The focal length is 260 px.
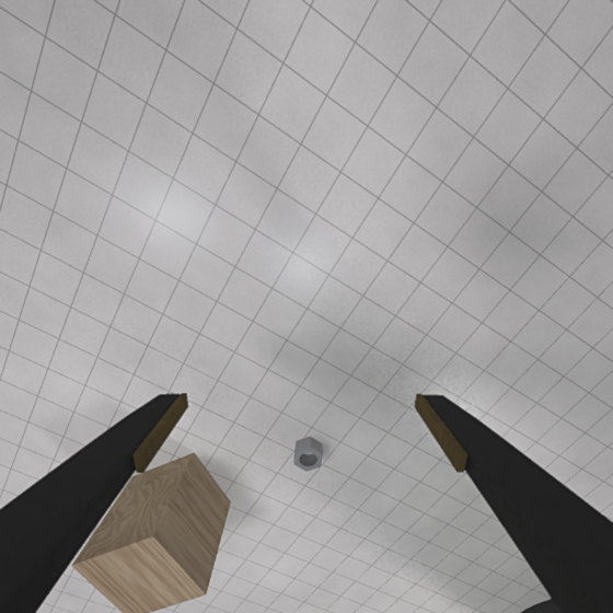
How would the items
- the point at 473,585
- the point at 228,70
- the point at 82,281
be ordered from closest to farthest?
the point at 228,70
the point at 82,281
the point at 473,585

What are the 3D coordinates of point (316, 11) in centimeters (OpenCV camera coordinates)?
(0.4, -11.3, 10.0)

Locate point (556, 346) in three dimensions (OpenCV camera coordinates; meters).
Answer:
(0.136, 0.022, 0.142)

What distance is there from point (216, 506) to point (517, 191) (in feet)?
0.771

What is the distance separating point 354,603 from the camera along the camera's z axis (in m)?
0.207

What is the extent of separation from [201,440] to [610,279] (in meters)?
0.238

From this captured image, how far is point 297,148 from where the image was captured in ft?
0.373

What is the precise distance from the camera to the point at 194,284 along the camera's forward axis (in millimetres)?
131

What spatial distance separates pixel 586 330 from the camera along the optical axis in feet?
0.459

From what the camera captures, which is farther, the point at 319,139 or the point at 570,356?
the point at 570,356

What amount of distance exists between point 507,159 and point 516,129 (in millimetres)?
11

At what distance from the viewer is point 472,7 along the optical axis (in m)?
0.100

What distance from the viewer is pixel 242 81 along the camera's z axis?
0.349 ft

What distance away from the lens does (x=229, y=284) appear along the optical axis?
13.1 centimetres

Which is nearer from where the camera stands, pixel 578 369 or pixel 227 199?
pixel 227 199

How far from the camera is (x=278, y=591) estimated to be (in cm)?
20.1

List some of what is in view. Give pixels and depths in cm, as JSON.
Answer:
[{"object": "nut", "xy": [308, 459], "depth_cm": 15.9}, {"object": "cube", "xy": [158, 539], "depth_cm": 11.9}]

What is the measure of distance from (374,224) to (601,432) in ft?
0.628
